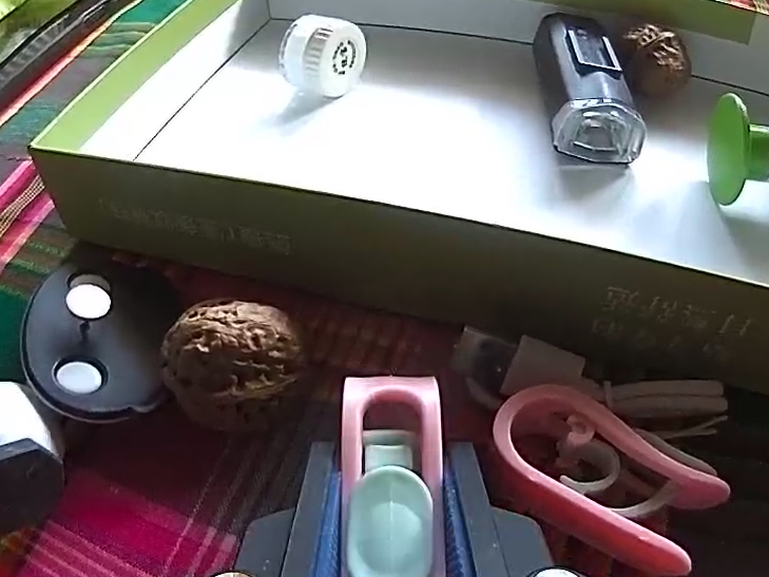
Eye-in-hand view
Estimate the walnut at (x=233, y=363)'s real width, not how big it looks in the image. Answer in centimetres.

Approximately 3.0 cm

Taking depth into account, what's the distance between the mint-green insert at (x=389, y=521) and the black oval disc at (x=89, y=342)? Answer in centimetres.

Approximately 8.1 cm

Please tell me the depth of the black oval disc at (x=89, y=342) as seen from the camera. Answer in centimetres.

Approximately 13.7 cm

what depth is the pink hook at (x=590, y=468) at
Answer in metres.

Approximately 0.120 m

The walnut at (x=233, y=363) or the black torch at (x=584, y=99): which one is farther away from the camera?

The black torch

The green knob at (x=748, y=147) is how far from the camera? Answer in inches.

Approximately 6.1 in

